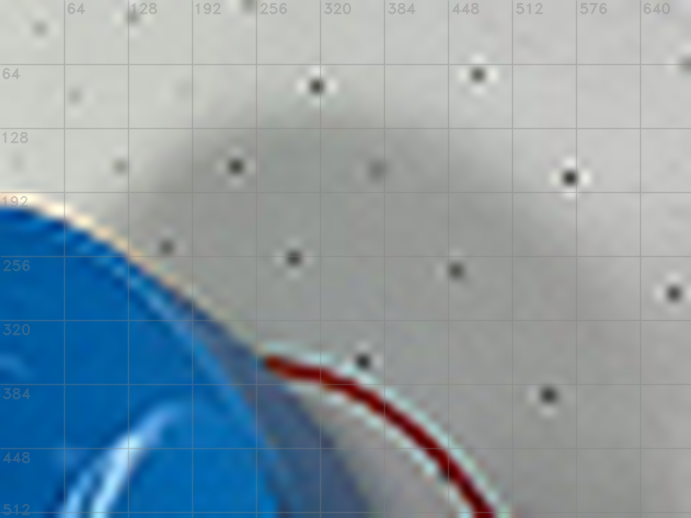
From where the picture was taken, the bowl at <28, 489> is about 22 centimeters away.
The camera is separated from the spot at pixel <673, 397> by 16 centimeters.
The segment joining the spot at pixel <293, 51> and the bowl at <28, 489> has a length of 11 centimeters.
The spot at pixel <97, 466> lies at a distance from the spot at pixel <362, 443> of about 6 centimeters.
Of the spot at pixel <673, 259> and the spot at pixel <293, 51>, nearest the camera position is the spot at pixel <673, 259>.
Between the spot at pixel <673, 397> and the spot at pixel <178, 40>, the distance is 12 centimeters.
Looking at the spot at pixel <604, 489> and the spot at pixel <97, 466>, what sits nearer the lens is the spot at pixel <604, 489>.
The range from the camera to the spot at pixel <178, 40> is 22 centimeters.
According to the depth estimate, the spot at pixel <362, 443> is 19 centimeters from the camera.
